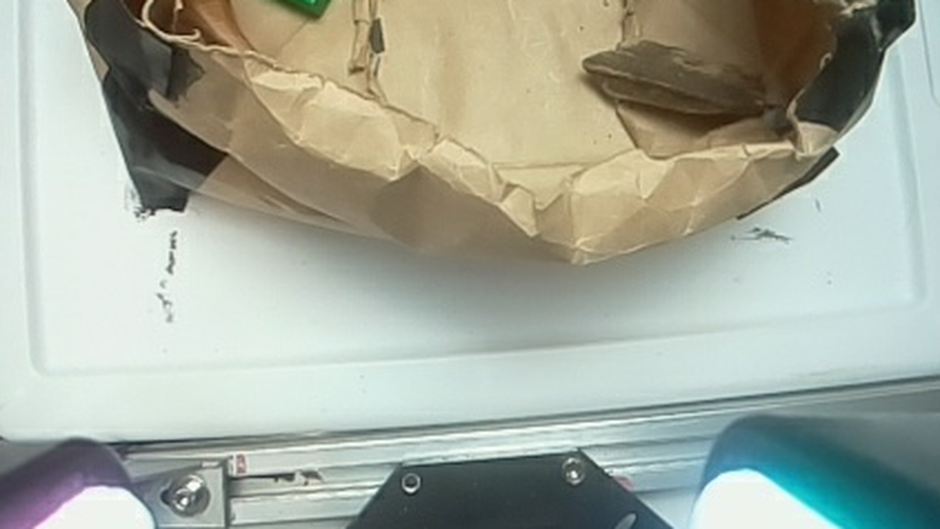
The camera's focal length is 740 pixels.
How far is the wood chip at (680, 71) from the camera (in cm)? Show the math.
Actual span ≈ 2.4 cm
Edge pixels: (670, 112), (686, 49)
Apparent span = √((686 − 670)² + (112 − 49)²) = 65 px
Depth = focal length × actual span ÷ apparent span = 740 × 2.4 ÷ 65 = 27.3 cm
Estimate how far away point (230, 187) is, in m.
0.279
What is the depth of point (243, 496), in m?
0.295
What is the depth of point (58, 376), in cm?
30.2
